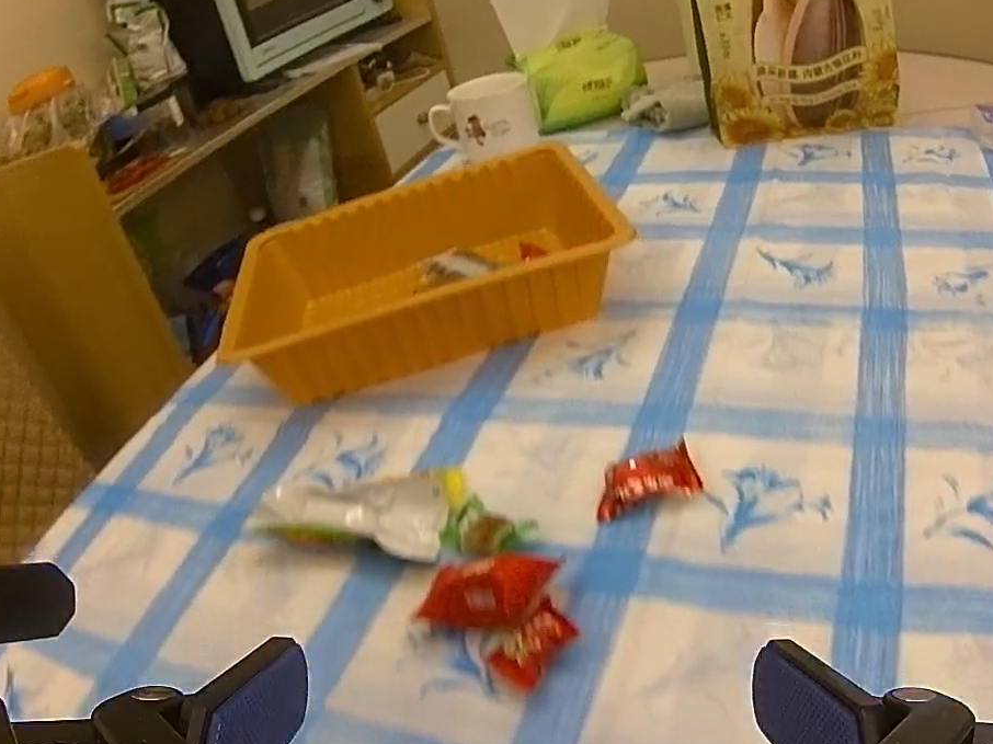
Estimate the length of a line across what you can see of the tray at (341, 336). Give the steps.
Physical span ≈ 27.5 cm
Opposite edges: (221, 338), (620, 211)
Span in the image = √((620 - 221)² + (338 - 211)²) = 419 px
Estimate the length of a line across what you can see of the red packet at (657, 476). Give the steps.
Physical span ≈ 4.9 cm
Opposite edges: (601, 497), (693, 464)
Span in the image = √((693 - 601)² + (497 - 464)²) = 98 px
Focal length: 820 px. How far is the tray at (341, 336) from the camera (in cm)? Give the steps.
Distance = focal length · physical span / span in the image = 820 · 27.5 / 419 = 53.8 cm
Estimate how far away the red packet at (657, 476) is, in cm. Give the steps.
Distance = focal length · physical span / span in the image = 820 · 4.9 / 98 = 41.0 cm
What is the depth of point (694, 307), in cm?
53.2
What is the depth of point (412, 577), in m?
0.403
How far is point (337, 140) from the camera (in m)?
1.420
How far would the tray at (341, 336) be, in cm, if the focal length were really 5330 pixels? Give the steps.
Distance = focal length · physical span / span in the image = 5330 · 27.5 / 419 = 349.8 cm
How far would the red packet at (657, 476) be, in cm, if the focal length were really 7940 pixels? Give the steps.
Distance = focal length · physical span / span in the image = 7940 · 4.9 / 98 = 397.0 cm
